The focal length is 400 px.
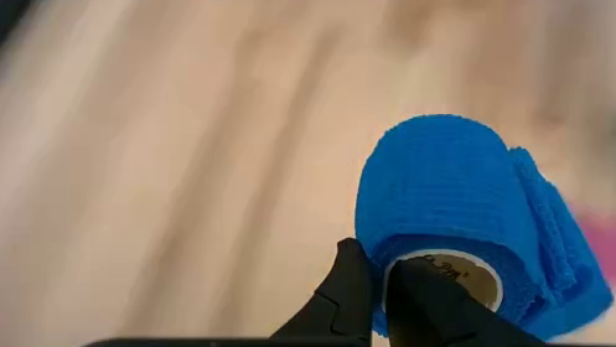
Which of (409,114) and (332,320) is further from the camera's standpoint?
(409,114)

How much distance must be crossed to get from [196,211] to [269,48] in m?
0.143

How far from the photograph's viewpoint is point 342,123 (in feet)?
1.005

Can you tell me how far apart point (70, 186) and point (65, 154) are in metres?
0.023

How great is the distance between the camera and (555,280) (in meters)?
0.095

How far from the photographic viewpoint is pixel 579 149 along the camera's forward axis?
13.03 inches

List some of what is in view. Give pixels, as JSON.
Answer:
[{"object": "cardboard core", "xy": [451, 273]}]

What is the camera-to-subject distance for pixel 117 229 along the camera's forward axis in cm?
25.0

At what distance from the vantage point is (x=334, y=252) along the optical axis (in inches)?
10.44

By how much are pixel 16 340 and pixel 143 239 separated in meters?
0.080

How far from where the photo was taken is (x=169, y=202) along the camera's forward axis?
10.30 inches

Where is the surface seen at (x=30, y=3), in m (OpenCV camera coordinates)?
(-0.199, -0.122, 0.304)

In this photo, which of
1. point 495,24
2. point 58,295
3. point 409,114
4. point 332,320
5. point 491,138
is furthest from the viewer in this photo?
point 495,24

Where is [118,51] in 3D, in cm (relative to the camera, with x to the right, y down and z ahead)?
(-13.6, -8.8, 30.0)

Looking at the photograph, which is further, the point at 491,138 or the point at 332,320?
the point at 491,138

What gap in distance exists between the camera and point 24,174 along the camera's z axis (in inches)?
10.01

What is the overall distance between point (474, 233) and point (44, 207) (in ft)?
0.832

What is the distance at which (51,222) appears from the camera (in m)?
0.245
